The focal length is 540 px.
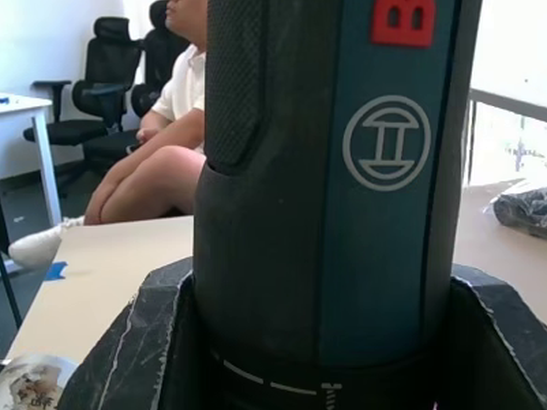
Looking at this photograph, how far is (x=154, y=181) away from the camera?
0.908 metres

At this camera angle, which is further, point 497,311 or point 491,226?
point 491,226

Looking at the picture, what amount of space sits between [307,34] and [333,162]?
1.4 centimetres

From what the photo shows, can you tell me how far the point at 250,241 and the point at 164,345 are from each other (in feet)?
0.053

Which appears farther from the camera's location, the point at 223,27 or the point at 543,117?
the point at 543,117

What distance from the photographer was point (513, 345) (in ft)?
0.212

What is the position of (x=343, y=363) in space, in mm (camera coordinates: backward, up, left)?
(-69, -20, -9)

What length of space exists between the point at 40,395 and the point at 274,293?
0.756 feet

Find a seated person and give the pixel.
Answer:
(165,119)

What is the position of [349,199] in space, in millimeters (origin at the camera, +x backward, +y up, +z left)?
(-63, 1, -9)

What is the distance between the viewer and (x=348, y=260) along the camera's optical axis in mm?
65

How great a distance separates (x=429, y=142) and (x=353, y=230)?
0.045 ft

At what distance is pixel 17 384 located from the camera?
0.256 meters

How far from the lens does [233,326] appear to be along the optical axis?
7.2cm

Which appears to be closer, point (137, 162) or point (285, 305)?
point (285, 305)

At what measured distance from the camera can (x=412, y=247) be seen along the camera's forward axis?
67 mm

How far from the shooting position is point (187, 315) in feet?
0.241

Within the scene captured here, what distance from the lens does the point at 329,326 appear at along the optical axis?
6.7 cm
